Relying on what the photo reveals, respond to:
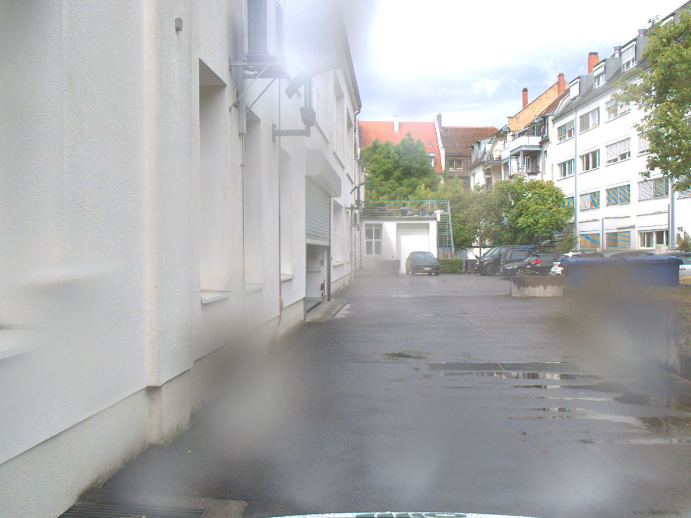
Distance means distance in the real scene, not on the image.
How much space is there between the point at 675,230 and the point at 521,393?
37300 millimetres

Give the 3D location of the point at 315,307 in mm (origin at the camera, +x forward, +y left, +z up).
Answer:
(19599, 823, -1297)

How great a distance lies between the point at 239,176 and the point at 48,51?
4474mm

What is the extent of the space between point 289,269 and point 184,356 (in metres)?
8.08

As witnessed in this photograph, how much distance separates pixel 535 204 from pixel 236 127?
51.0 metres

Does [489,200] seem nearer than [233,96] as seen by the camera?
No

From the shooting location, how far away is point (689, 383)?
27.3ft

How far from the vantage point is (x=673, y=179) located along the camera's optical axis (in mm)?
13209

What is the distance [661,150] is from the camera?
40.8 feet

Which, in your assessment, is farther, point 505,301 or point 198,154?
point 505,301

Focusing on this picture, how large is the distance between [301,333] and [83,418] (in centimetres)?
949

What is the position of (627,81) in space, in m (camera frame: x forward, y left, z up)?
(11.84, -4.87, 2.92)

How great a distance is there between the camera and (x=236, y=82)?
8390 millimetres

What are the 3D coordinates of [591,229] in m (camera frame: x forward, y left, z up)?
(53.81, -19.26, 2.17)

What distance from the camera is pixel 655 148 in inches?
490

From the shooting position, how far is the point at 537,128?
66.9 m

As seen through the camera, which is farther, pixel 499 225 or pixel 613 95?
pixel 499 225

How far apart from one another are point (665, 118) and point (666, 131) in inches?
11.0

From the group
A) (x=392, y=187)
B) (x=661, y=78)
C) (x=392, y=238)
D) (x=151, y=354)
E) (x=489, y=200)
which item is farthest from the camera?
(x=392, y=187)

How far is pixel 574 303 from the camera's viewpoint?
14.5 metres

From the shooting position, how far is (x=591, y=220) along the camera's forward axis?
5384cm

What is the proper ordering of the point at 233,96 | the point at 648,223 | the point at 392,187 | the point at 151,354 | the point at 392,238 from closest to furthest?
the point at 151,354
the point at 233,96
the point at 648,223
the point at 392,238
the point at 392,187

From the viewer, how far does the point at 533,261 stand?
1376 inches
